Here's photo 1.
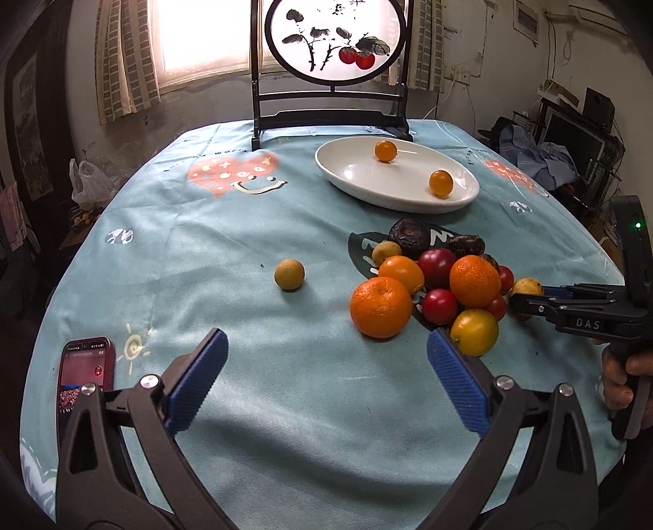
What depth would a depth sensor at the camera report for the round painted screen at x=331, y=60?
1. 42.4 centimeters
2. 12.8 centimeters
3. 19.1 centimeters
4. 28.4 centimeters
1.
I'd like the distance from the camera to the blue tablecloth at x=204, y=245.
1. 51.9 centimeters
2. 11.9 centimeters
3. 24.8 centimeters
3.
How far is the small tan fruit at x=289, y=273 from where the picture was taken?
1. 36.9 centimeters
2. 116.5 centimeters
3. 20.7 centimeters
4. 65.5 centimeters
3.
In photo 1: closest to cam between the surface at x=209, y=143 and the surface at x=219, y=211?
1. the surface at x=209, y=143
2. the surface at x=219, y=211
2.
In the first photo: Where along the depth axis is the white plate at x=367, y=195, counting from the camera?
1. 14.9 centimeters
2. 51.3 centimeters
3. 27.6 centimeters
3.
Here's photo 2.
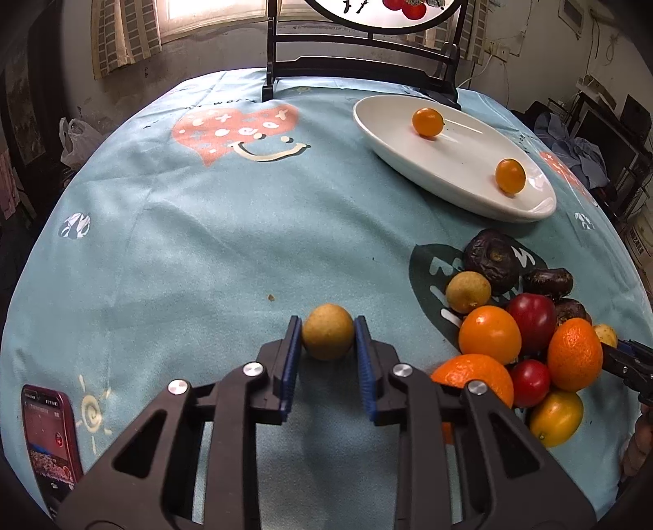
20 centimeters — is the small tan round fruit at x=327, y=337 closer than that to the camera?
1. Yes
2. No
1.
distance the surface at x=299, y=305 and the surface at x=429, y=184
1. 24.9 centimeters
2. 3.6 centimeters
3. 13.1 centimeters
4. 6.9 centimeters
3.
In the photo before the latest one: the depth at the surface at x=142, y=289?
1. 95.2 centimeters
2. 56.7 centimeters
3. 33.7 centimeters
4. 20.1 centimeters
4.
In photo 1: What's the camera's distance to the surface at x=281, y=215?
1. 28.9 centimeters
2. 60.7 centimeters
1.
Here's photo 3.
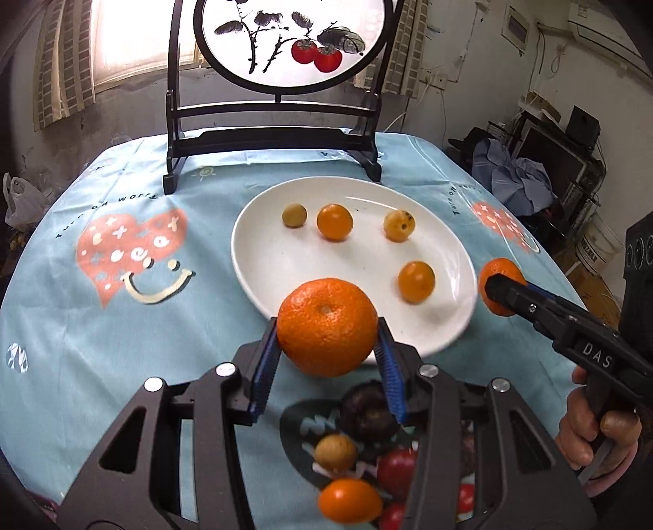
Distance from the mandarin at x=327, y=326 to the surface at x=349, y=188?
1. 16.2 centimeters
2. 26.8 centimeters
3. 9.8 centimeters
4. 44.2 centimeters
2.
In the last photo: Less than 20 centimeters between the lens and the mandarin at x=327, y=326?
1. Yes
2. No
1.
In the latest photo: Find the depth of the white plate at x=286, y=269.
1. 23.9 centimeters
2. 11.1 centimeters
1.
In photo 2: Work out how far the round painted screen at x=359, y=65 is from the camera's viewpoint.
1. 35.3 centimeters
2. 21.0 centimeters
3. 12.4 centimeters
1.
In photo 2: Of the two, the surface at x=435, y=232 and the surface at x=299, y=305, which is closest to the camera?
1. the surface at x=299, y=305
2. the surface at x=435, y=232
1.
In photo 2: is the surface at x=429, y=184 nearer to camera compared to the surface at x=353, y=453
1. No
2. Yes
1.
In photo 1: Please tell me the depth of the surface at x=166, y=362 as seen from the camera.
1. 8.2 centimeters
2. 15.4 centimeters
2.
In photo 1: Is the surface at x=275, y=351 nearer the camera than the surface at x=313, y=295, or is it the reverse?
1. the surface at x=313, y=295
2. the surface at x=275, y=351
2.
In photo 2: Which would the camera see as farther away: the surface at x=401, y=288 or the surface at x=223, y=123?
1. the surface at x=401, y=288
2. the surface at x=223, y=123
2.
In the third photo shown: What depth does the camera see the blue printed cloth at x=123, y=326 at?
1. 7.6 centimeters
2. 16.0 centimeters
2.
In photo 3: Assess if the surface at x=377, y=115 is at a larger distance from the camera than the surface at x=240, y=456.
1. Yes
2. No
1.
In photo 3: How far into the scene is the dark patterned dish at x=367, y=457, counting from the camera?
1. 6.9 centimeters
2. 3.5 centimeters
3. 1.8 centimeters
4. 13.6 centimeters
4.
